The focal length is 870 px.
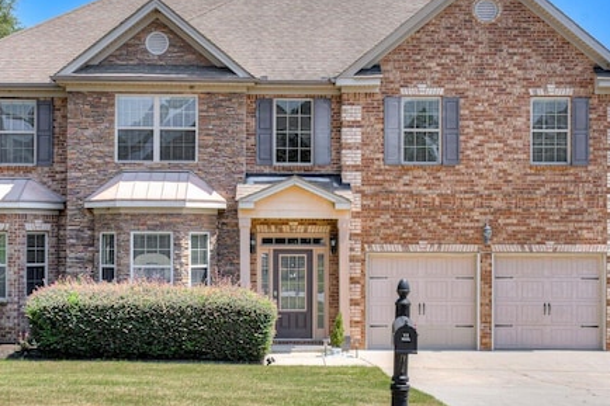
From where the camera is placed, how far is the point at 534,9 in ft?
65.2

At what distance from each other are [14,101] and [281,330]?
835 cm

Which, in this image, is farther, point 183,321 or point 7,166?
point 7,166

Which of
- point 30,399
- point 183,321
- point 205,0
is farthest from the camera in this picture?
point 205,0

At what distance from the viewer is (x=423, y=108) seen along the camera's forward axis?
20034 mm

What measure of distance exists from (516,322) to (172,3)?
12502mm

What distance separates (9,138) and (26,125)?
0.50m

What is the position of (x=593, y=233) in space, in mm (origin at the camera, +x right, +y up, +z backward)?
(6599, -705, -19987)

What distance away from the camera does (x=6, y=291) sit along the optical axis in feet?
64.5

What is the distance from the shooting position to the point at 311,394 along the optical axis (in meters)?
12.4

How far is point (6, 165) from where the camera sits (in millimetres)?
20436

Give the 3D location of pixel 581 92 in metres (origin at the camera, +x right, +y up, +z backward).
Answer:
(6.32, 2.54, -19.97)

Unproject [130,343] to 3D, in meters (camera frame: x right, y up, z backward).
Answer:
(-3.40, -2.73, -16.77)

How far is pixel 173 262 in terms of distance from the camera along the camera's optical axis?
1904 centimetres

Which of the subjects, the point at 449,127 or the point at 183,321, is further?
the point at 449,127

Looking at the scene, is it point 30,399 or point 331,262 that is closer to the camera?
point 30,399

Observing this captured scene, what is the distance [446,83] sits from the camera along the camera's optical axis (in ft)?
65.2

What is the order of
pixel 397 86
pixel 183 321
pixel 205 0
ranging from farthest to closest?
pixel 205 0 > pixel 397 86 > pixel 183 321

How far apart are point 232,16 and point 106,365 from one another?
36.2 feet

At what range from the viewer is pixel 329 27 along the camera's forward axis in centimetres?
2265

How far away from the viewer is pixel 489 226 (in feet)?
65.1

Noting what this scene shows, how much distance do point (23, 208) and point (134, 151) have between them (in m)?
2.83

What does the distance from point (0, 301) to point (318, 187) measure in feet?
25.1
